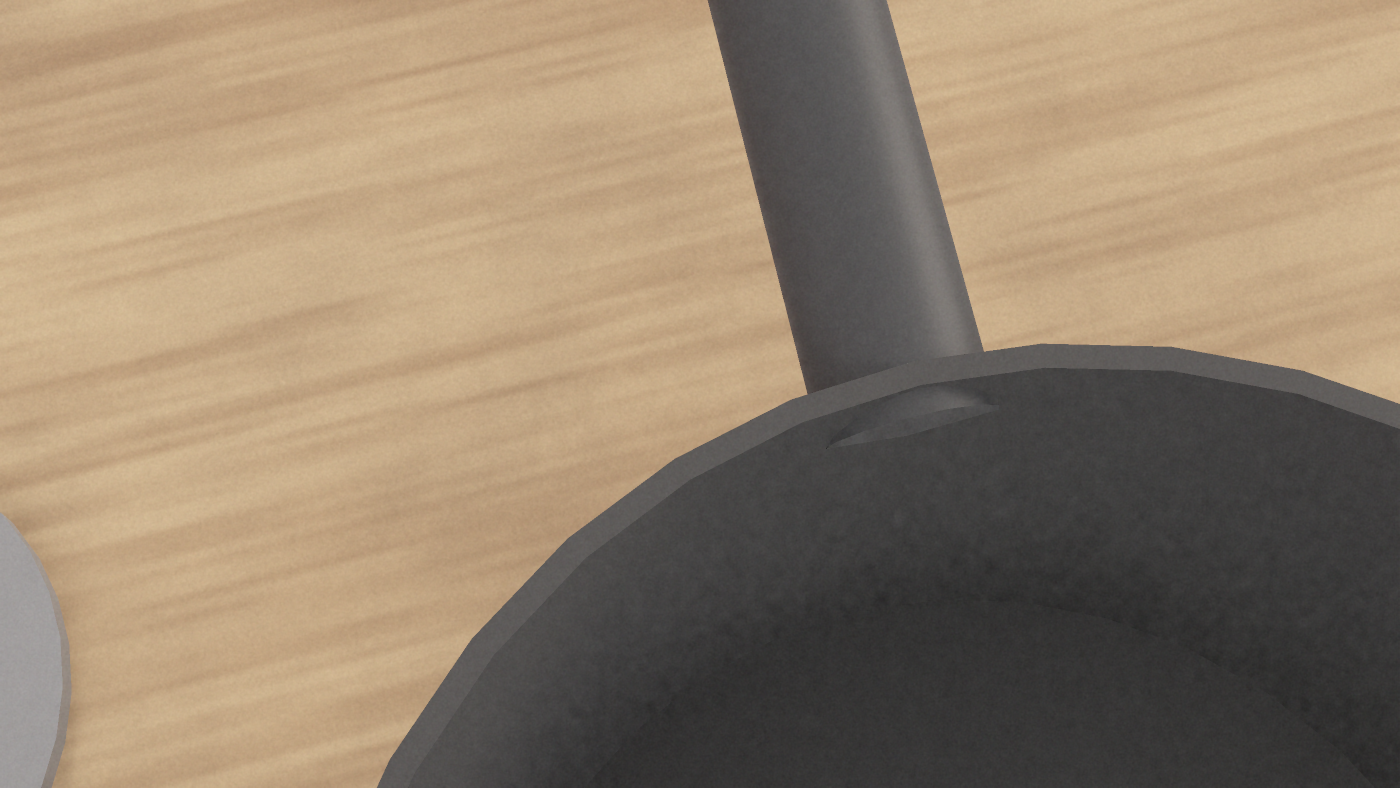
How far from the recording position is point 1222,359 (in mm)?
183

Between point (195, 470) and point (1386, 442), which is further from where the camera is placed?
point (195, 470)

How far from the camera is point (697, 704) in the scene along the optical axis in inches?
10.20

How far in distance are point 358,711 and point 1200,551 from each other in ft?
0.442

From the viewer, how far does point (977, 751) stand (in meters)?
0.256

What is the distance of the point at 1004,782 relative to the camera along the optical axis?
254 millimetres

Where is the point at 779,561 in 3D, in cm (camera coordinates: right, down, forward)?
(1.1, 2.3, 22.4)

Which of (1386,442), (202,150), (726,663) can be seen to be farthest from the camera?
(202,150)

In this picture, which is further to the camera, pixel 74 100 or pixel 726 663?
pixel 74 100

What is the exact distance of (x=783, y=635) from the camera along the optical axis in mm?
263

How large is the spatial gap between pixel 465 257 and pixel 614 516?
12.9 cm

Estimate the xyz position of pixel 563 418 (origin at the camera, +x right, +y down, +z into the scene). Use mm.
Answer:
(-24, 4, 282)

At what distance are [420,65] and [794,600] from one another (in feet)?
0.437

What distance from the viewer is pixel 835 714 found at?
25.8 cm

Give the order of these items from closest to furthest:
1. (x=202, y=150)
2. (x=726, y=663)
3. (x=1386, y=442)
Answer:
(x=1386, y=442) → (x=726, y=663) → (x=202, y=150)

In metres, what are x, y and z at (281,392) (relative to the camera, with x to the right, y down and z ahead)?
(-0.074, 0.000, 0.284)

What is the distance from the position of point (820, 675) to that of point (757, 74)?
108 mm

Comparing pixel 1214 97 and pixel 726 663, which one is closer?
pixel 726 663

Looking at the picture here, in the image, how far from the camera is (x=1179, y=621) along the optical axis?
0.832ft

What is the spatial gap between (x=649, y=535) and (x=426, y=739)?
3.4 centimetres

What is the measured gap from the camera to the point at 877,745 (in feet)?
0.842

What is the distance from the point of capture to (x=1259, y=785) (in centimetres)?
25.4

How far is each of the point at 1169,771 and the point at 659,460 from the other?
9.8 cm
